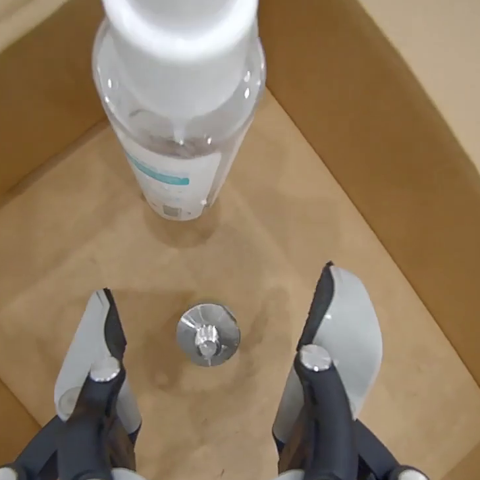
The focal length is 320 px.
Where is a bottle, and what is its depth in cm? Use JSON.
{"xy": [178, 60], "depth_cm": 5.2}
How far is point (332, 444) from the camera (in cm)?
6.7
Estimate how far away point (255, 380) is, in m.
0.17
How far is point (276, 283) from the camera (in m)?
0.17
